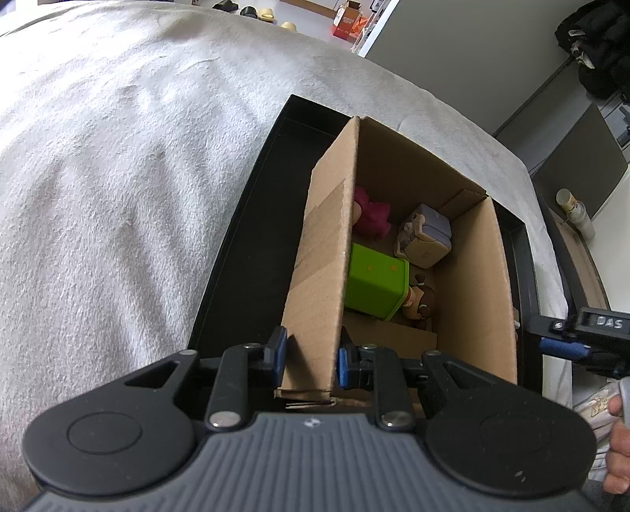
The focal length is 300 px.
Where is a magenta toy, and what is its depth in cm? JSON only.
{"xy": [368, 216], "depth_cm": 23.5}
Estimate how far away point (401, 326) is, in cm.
22.6
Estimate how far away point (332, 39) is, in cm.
154.9
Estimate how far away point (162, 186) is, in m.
0.222
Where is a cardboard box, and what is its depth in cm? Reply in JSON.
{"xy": [473, 327], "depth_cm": 20.1}
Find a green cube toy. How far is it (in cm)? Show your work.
Location: (377, 285)
Endpoints: (365, 313), (384, 254)
Size in the image = sqrt((384 - 365)**2 + (313 - 254)**2) = 62 px
Physical size ~ 4.3 cm
Distance from the camera = focal length * physical size / size in the image = 300 * 4.3 / 62 = 20.8 cm
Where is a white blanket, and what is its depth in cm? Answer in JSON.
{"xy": [138, 114], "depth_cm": 24.9}
